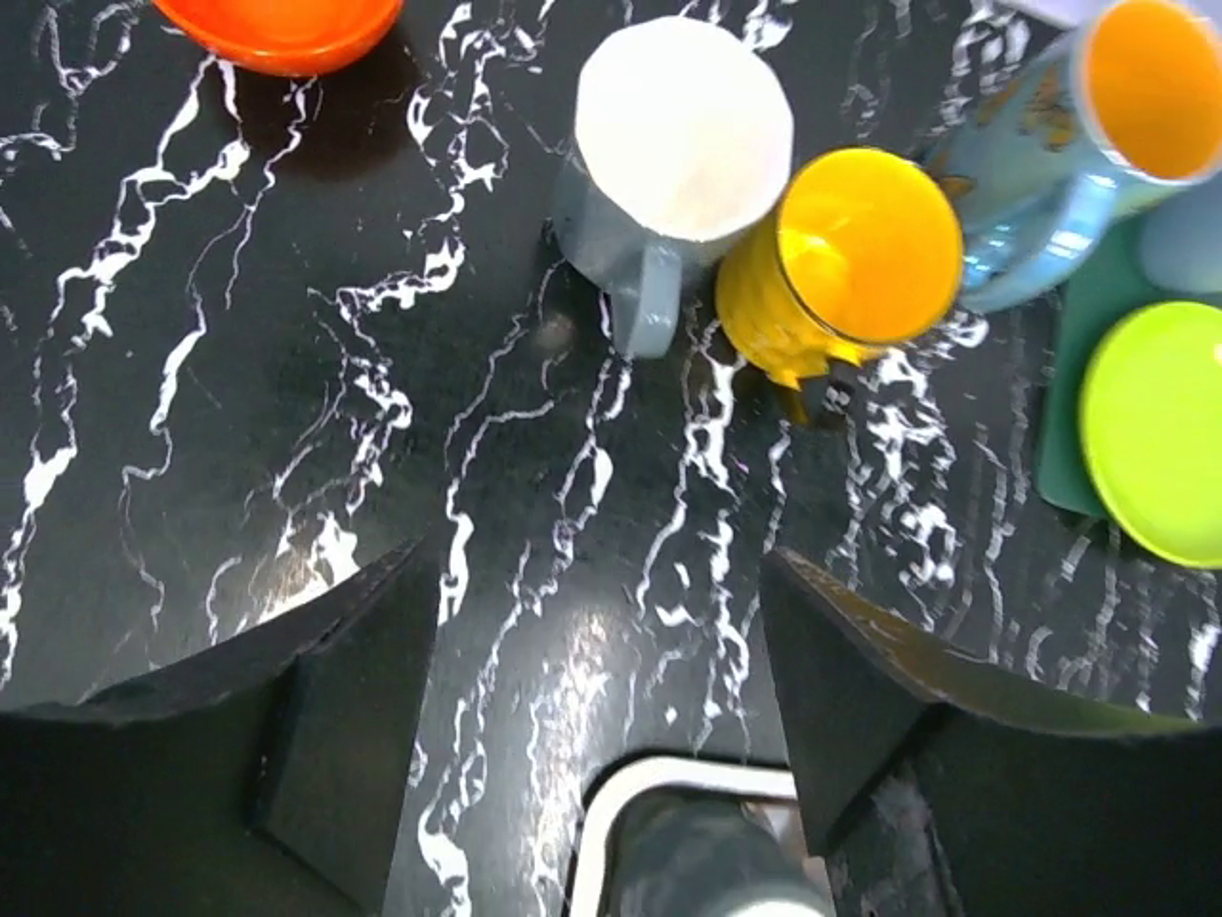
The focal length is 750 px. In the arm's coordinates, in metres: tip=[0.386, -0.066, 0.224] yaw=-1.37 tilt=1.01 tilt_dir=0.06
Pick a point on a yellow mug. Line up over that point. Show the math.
Yellow mug: at (850, 268)
Where the gripper would land: (511, 559)
Offset right in the picture ≈ 0.164 m
Offset up in the picture ≈ 0.149 m
Picture right, in the arm's axes = (cos(yaw), sin(yaw)) = (cos(-1.37), sin(-1.37)) = (0.199, -0.980)
Picture up, in the arm's axes = (-sin(yaw), cos(yaw)) = (0.980, 0.199)
Move = offset right · picture right + offset up · picture up = 0.164 · (0.199, -0.980) + 0.149 · (0.980, 0.199) = (0.179, -0.131) m
New position = tip + move = (0.386, -0.066) + (0.179, -0.131) = (0.565, -0.197) m
Length of the move = √(0.179² + (-0.131)²) = 0.222 m
Lined up before moving (within 0.02 m)? 0.222 ≥ 0.02, so no
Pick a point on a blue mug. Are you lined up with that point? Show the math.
Blue mug: at (1028, 191)
Where the gripper would land: (511, 559)
Offset right in the picture ≈ 0.219 m
Offset up in the picture ≈ 0.168 m
Picture right, in the arm's axes = (cos(yaw), sin(yaw)) = (cos(-1.37), sin(-1.37)) = (0.199, -0.980)
Picture up, in the arm's axes = (-sin(yaw), cos(yaw)) = (0.980, 0.199)
Move = offset right · picture right + offset up · picture up = 0.219 · (0.199, -0.980) + 0.168 · (0.980, 0.199) = (0.208, -0.181) m
New position = tip + move = (0.386, -0.066) + (0.208, -0.181) = (0.594, -0.247) m
Length of the move = √(0.208² + (-0.181)²) = 0.276 m
Lined up (within 0.02 m)? 0.276 ≥ 0.02, so no
